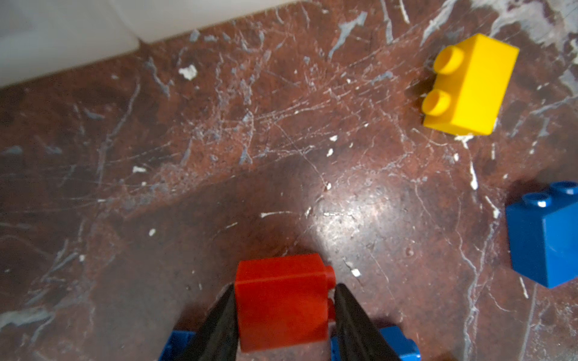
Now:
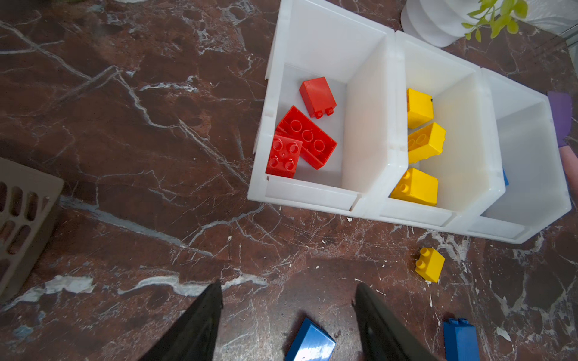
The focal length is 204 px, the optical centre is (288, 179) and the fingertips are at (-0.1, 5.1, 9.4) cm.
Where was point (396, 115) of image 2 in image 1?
out of view
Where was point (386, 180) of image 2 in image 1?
out of view
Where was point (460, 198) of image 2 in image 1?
out of view
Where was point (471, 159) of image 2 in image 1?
out of view
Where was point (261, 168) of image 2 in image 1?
out of view
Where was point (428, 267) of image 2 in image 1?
[460, 104]
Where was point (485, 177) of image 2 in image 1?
out of view
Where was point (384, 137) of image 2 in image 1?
out of view
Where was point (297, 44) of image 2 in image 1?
out of view
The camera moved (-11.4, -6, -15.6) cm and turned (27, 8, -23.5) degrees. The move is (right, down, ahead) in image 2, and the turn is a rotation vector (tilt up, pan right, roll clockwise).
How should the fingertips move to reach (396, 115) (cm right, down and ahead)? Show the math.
Same point in image 1: out of view, so can't triangulate
Depth ≈ 19.0 cm
Right of the camera ≈ 10.1 cm
Down from the camera ≈ -5.6 cm
Offset = (right, down, depth) − fingertips = (10.1, -5.6, 19.0) − (-0.1, 5.1, 9.4) = (10.2, -10.7, 9.6) cm
Between the fingers? no
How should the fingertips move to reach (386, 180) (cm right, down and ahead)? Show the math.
Same point in image 1: out of view, so can't triangulate
Depth ≈ 18.5 cm
Right of the camera = (x − centre x) × depth / focal length = (386 − 288) × 18.5 / 204 = 8.9 cm
Down from the camera = (y − centre y) × depth / focal length = (180 − 179) × 18.5 / 204 = 0.1 cm
Offset = (right, down, depth) − fingertips = (8.9, 0.1, 18.5) − (-0.1, 5.1, 9.4) = (9.0, -5.0, 9.1) cm
Between the fingers? no
